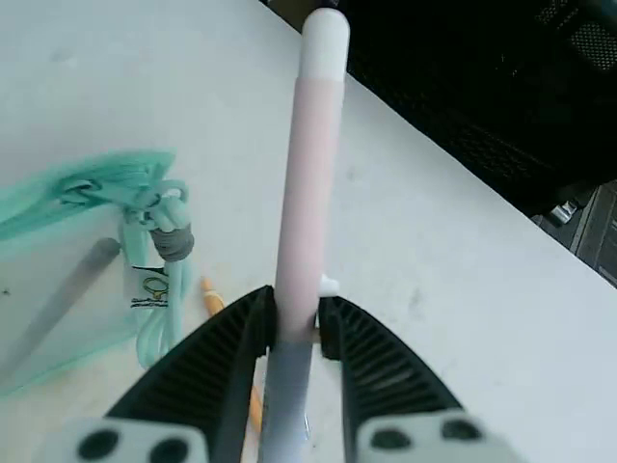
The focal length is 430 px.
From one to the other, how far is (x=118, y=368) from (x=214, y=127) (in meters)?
0.22

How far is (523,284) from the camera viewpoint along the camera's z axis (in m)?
0.42

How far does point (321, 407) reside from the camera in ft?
1.07

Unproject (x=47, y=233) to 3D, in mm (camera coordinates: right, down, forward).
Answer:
(-197, 2, 318)

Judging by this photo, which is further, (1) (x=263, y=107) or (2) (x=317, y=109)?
(1) (x=263, y=107)

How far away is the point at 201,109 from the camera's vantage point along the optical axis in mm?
400

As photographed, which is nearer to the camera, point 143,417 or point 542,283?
point 143,417

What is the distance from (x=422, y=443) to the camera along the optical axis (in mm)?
75

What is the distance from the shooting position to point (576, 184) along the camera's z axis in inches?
23.02

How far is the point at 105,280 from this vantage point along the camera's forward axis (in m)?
0.32

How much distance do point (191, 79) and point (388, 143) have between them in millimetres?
200

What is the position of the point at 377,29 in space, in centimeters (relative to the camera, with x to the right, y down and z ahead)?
(8.0, -27.2, 58.6)

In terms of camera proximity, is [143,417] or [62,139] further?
[62,139]

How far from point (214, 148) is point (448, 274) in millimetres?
243

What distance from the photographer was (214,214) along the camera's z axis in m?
0.36

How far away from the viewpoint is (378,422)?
0.08m

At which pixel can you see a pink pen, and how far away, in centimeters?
[313,165], 12.2 centimeters

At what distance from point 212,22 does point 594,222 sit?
1497 mm
